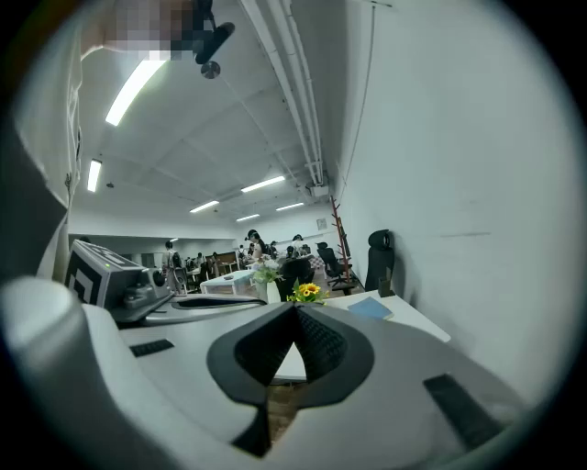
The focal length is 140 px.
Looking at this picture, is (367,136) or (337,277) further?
(337,277)

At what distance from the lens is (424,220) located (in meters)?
0.588

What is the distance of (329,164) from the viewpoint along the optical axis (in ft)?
11.391

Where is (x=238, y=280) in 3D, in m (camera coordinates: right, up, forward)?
(-1.022, -0.843, 2.254)

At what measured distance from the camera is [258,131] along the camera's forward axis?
241.0 cm

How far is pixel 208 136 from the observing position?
7.154 feet

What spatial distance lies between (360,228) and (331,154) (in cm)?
192.2

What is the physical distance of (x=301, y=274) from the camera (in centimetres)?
102.3

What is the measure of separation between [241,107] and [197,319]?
2.937 meters

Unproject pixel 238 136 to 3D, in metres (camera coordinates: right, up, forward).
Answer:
(-1.185, 1.994, 2.407)

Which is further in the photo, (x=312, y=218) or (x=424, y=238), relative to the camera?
(x=312, y=218)

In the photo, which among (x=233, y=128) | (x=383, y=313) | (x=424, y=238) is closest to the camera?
(x=383, y=313)

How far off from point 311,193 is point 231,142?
291.6cm

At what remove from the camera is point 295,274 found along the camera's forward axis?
1000mm

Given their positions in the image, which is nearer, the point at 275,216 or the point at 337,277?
the point at 337,277

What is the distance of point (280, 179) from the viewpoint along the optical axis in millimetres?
3183

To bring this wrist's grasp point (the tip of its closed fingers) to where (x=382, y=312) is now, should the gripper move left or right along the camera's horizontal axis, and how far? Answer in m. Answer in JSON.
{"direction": "right", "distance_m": 0.404}

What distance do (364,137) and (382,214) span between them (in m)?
0.743

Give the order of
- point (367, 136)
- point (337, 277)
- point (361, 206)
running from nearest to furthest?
point (367, 136) → point (361, 206) → point (337, 277)

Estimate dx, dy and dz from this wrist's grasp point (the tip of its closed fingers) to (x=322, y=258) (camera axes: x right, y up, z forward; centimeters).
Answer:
(57.7, -50.9, 283.4)

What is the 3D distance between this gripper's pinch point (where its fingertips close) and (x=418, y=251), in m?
0.952

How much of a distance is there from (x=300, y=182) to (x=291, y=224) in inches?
61.43

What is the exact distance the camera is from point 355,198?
2004 mm

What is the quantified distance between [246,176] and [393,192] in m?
3.954

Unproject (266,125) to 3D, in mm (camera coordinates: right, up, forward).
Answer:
(-578, 2088, 2268)

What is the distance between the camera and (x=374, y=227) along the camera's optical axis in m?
1.446

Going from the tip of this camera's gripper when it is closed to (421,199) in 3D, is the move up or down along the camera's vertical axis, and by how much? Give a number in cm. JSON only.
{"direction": "up", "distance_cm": 22.8}
